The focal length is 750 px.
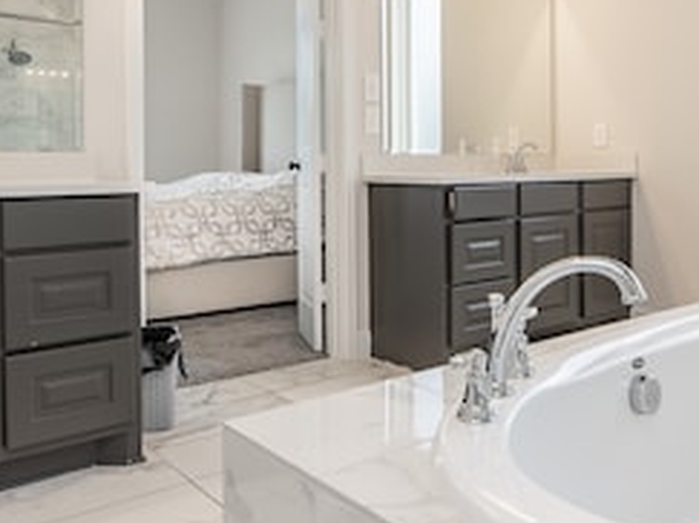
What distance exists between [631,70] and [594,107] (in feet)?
0.93

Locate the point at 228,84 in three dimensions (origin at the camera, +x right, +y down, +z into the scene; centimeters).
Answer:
(-104, -158, 655)

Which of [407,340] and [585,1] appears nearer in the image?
[407,340]

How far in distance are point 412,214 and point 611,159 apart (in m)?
1.30

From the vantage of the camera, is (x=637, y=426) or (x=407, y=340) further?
(x=407, y=340)

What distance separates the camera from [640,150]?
354 cm

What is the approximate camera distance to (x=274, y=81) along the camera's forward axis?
19.9 feet

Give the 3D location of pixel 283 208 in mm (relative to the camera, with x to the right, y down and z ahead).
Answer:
(-361, -330, 4340)

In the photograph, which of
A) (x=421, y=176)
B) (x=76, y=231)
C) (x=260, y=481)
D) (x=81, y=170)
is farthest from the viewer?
(x=421, y=176)

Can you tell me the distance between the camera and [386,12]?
322cm

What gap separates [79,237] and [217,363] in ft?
4.26

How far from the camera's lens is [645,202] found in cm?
357

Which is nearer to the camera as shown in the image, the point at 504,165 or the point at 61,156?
the point at 61,156

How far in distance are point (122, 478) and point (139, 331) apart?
1.30ft

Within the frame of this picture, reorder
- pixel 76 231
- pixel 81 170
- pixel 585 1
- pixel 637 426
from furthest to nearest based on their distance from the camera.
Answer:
pixel 585 1
pixel 81 170
pixel 76 231
pixel 637 426

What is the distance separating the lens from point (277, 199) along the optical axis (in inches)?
171

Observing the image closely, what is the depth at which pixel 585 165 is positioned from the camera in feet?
12.5

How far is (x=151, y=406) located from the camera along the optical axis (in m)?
2.57

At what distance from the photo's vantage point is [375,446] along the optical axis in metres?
1.11

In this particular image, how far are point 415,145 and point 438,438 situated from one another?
2.44m

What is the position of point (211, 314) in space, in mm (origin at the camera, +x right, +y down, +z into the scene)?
(-730, 257, 4242)

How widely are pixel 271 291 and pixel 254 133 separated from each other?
232cm

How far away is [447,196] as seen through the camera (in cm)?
292
